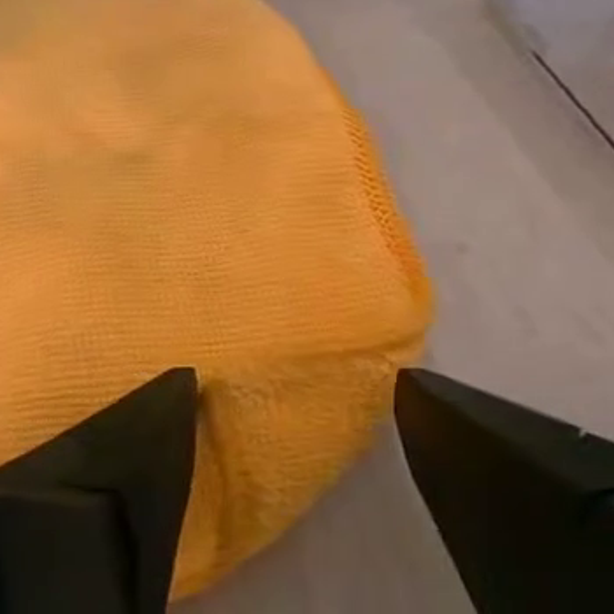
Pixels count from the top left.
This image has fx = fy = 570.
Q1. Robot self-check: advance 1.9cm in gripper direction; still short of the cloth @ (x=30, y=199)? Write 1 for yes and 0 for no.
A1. 1

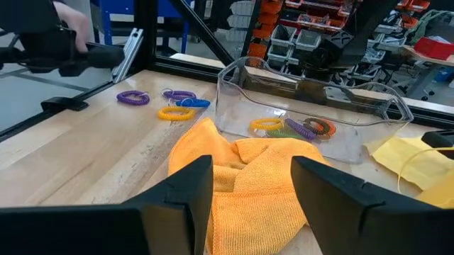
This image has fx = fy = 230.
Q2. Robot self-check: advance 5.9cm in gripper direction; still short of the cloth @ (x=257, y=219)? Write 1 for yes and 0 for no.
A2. 1

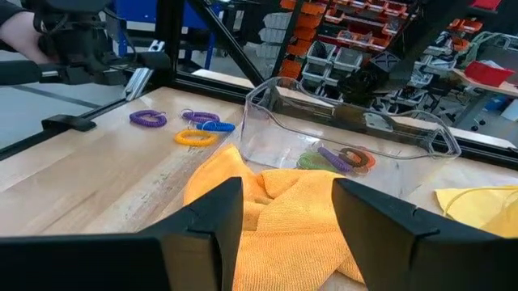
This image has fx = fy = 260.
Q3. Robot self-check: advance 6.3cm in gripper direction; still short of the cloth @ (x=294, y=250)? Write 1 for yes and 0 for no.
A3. 1

